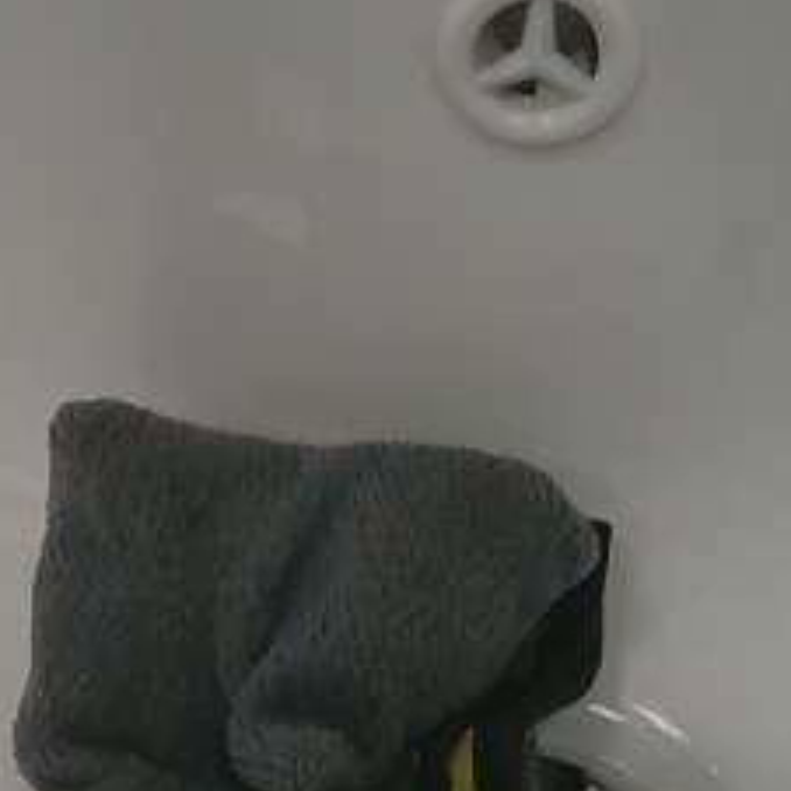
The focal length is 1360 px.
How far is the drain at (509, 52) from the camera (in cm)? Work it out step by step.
True size ~ 2.8 cm
Edges: (439, 52), (638, 52)
Apparent size = 638 - 439 = 199 px
Depth = focal length * true size / apparent size = 1360 * 2.8 / 199 = 19.1 cm
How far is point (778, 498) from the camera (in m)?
0.221
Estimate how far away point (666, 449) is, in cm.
22.5
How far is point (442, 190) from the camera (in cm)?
21.2
